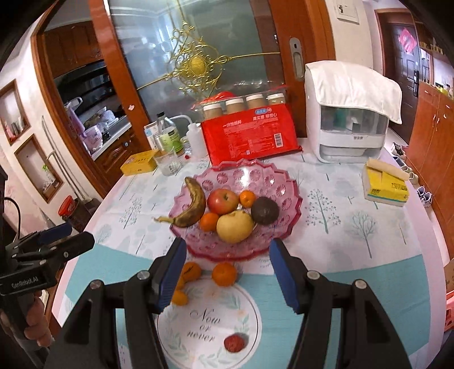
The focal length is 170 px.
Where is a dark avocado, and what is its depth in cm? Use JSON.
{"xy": [264, 210], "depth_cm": 32.0}
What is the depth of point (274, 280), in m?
0.282
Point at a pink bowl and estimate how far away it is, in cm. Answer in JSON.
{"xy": [254, 176], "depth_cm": 43.1}
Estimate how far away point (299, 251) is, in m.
0.308
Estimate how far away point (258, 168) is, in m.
0.425
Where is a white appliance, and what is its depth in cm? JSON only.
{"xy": [352, 103], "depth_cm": 28.7}
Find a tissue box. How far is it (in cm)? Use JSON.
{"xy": [139, 163], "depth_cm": 64.3}
